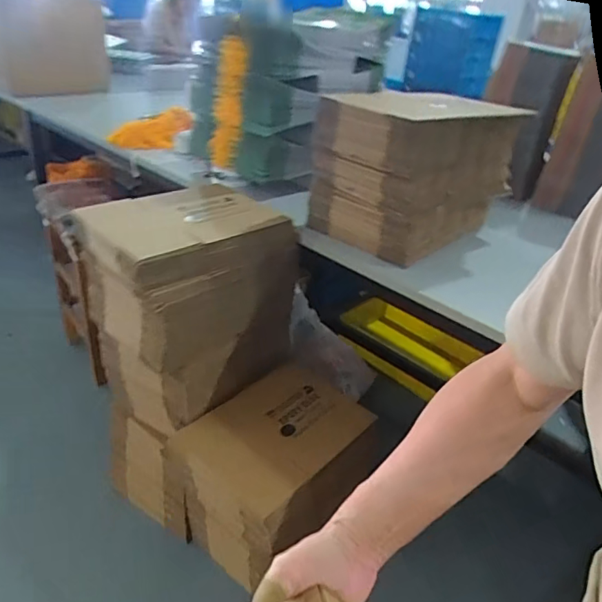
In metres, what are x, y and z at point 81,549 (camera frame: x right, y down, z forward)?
(-0.763, 0.865, 1.730)

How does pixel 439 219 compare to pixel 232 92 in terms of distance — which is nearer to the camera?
pixel 439 219

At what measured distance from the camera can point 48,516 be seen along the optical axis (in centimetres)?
169.5

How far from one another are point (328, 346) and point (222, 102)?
0.841 meters

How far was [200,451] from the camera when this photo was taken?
1.036 meters

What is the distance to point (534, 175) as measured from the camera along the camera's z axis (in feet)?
4.796

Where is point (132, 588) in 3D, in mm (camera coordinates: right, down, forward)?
(-594, 1015, 1756)

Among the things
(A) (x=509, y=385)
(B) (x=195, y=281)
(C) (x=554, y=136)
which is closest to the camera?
(A) (x=509, y=385)

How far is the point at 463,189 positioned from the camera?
3.707 ft

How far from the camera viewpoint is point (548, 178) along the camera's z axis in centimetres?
146.4

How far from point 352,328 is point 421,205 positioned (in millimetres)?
1123

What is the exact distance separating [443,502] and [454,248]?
828 mm

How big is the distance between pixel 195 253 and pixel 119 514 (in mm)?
1260

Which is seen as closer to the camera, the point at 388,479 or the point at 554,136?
the point at 388,479

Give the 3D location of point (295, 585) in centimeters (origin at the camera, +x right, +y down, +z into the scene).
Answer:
(-0.4, 21.6, 37.8)

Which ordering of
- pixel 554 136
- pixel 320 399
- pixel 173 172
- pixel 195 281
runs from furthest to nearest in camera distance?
pixel 173 172 → pixel 554 136 → pixel 320 399 → pixel 195 281

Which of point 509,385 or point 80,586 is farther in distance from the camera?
point 80,586

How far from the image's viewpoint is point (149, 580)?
1.789 meters

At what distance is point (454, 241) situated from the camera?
3.801ft

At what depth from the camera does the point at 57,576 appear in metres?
1.677

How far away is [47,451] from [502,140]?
1.724 metres

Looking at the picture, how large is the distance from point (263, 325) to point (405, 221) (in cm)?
42.9

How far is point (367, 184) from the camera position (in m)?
1.078
